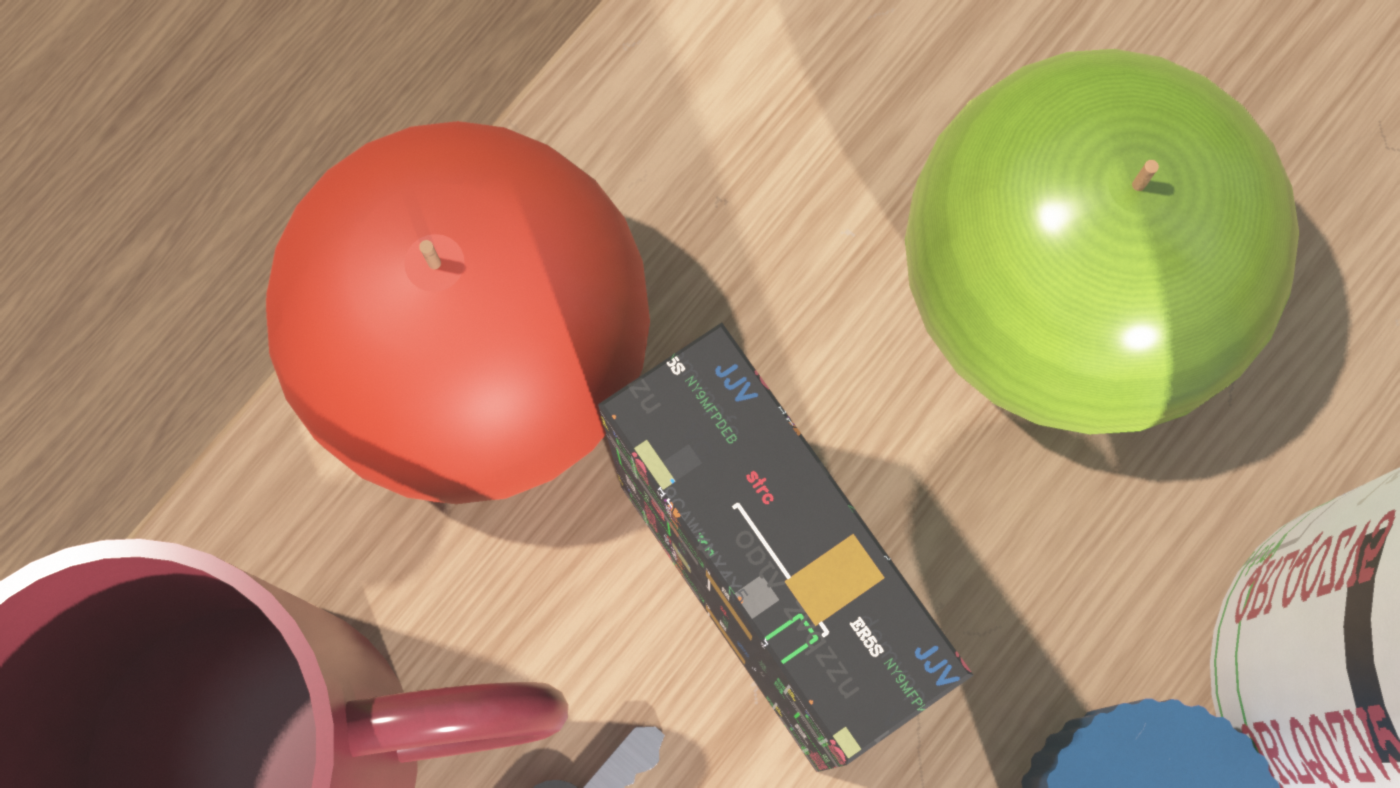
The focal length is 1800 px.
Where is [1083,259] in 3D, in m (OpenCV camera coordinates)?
(0.072, -0.025, 0.339)

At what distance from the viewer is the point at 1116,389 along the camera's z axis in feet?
1.148

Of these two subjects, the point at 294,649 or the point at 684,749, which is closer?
the point at 294,649

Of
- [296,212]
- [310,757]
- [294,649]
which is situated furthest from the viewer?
[310,757]

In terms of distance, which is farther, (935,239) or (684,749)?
(684,749)

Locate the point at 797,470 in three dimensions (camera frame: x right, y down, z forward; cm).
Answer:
(1.7, 1.3, 31.2)

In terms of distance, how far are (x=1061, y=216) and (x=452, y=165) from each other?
117 millimetres

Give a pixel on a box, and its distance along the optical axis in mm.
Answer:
(776, 552), 309 mm

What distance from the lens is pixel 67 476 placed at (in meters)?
1.023

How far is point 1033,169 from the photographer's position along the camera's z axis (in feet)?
1.129

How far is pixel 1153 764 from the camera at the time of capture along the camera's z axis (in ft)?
1.174

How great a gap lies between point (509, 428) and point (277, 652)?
3.42 inches

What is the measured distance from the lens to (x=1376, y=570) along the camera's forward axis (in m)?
0.295

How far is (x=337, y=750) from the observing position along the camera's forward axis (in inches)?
11.98

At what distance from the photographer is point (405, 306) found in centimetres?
33.6

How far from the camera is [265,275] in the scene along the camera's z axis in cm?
104.8

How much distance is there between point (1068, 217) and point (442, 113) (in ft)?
2.544
